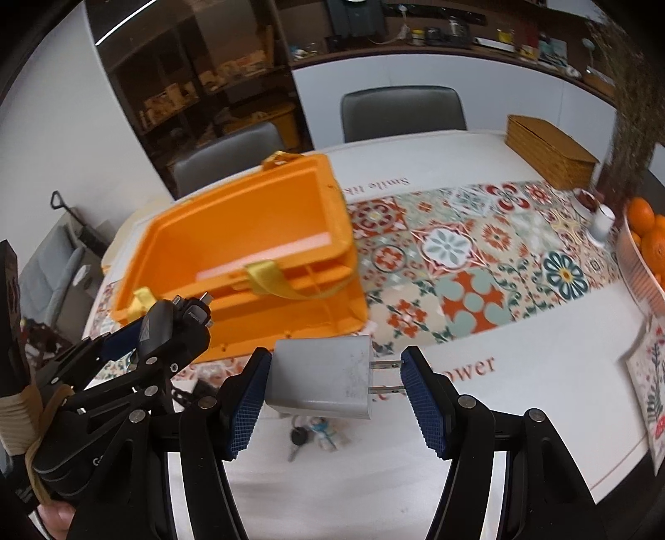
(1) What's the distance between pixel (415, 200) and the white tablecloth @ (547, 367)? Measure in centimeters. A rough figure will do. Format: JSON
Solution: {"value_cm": 35}
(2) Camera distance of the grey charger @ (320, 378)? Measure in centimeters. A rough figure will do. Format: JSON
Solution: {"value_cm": 10}
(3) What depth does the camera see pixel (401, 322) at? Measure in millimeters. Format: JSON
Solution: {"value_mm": 306}
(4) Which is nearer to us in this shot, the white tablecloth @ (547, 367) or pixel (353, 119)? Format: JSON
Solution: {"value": "white tablecloth @ (547, 367)"}
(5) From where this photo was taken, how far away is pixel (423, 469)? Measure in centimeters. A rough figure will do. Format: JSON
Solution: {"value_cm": 20}
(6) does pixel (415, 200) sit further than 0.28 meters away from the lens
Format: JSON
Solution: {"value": true}
